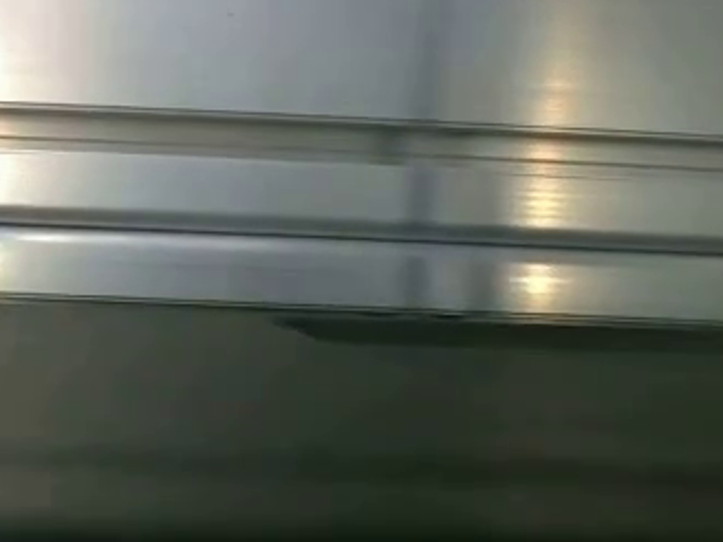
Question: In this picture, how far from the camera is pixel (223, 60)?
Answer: 18.7 centimetres

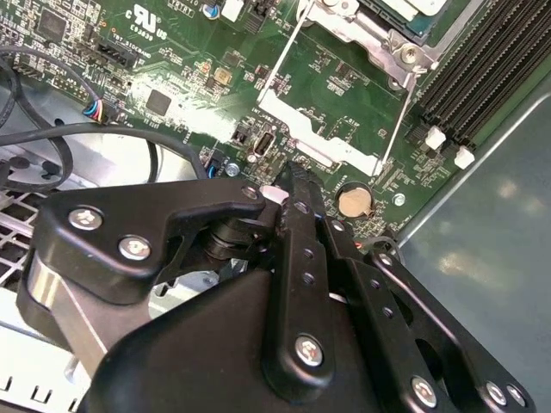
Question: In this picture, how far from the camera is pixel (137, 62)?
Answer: 17.1 centimetres

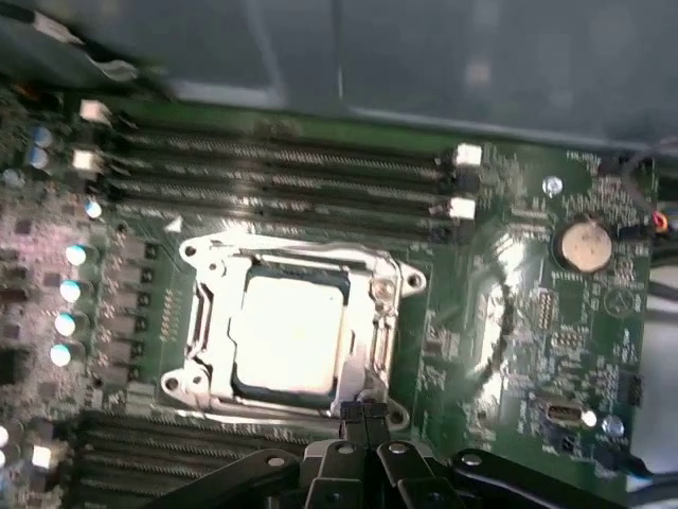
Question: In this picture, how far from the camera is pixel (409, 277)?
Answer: 17.5 centimetres

